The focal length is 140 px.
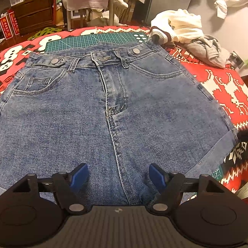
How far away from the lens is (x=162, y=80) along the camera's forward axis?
0.273m

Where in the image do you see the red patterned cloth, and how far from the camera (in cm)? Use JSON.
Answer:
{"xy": [233, 91], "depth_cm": 32.7}

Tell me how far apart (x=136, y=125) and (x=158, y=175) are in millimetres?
111

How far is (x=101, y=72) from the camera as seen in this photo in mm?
251

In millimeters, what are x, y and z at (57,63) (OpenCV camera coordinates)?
(-138, -130, 257)

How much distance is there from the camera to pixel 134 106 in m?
0.232

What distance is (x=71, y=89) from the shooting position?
0.230 meters

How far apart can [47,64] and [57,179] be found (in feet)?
0.876

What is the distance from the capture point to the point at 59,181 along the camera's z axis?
0.263 feet

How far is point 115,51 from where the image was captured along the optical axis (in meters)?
0.279

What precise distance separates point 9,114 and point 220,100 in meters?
0.461

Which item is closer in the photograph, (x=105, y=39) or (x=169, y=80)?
(x=169, y=80)

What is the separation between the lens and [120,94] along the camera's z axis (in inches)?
9.37

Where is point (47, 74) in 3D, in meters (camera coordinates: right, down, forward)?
(-0.154, -0.103, 0.246)

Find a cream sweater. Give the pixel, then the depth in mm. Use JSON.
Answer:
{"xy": [178, 25], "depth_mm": 330}

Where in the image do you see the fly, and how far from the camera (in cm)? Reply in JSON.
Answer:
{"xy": [115, 91], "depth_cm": 23.8}

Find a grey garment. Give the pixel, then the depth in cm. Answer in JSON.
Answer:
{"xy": [207, 49], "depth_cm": 32.4}

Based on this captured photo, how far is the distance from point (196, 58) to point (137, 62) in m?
0.222

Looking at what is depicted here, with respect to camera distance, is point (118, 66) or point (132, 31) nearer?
point (118, 66)

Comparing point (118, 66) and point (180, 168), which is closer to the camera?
point (180, 168)

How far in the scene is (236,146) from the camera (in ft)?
0.789
